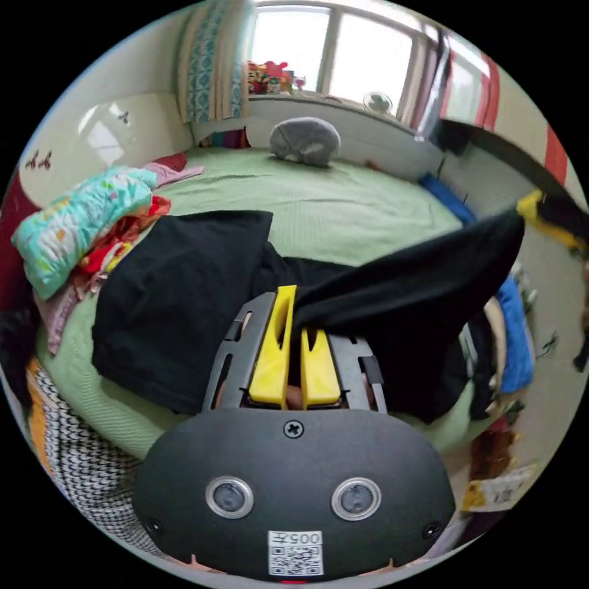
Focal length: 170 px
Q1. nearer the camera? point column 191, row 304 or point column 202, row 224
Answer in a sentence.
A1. In the depth comparison of point column 191, row 304 and point column 202, row 224, the closer one is point column 191, row 304.

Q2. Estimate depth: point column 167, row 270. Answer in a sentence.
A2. Point column 167, row 270 sits 8.2 inches from the camera.

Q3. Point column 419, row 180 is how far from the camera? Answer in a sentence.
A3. From where the picture was taken, point column 419, row 180 is about 38.0 inches away.

